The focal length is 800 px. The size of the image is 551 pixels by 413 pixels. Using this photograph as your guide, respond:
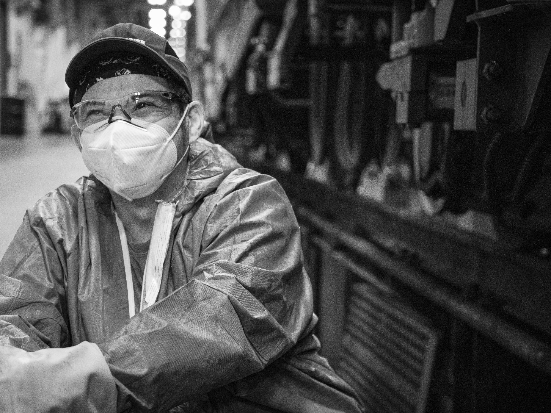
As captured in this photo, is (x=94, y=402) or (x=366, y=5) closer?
(x=94, y=402)

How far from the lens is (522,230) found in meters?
3.99

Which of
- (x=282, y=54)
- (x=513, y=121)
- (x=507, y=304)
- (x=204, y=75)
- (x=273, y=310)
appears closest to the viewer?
(x=273, y=310)

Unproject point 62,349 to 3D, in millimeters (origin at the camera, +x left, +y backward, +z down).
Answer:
(379, -1424, 255)

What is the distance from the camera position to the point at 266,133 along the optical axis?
10153 millimetres

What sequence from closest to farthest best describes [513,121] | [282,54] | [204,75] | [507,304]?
1. [513,121]
2. [507,304]
3. [282,54]
4. [204,75]

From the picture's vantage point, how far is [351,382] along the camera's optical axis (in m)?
5.36

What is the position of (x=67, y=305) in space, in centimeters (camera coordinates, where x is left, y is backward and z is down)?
(50, -191, 24)

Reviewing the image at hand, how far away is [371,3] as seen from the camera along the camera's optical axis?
11.8 feet

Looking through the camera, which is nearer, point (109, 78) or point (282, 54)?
point (109, 78)

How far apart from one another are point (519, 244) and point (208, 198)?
2.46 meters

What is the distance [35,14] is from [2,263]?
1101 inches

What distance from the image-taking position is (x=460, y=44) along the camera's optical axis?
2582mm

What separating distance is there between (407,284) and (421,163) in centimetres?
79

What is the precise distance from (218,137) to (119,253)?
614 inches

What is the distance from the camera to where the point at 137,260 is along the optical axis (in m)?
1.98

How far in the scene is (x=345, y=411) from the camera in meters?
1.94

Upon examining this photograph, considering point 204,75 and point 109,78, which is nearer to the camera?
point 109,78

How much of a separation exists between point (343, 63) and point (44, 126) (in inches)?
992

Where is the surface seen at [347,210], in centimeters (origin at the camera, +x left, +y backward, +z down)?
(-60, -674, 3)

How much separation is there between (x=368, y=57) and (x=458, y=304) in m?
1.95

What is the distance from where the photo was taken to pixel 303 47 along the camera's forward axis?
505 centimetres

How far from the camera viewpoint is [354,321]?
5463 mm
